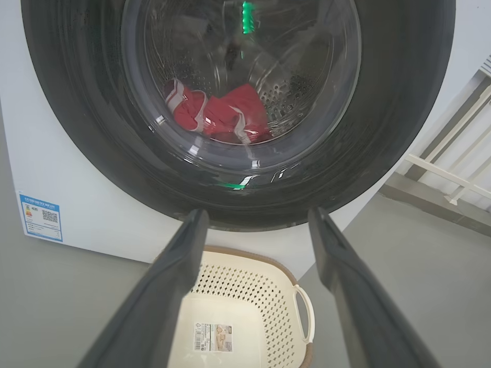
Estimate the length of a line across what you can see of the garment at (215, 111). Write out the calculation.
Actual size ≈ 17.0 cm
Edge pixels: (169, 108), (266, 115)
Apparent size = √((266 − 169)² + (115 − 108)²) = 97 px
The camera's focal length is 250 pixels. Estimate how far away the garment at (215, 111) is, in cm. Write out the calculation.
Distance from the camera = focal length × actual size / apparent size = 250 × 17.0 / 97 = 43.8 cm
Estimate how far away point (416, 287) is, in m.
0.872
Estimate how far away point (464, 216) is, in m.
1.344
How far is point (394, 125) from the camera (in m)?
0.332
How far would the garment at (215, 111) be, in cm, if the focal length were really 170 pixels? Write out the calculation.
Distance from the camera = focal length × actual size / apparent size = 170 × 17.0 / 97 = 29.8 cm
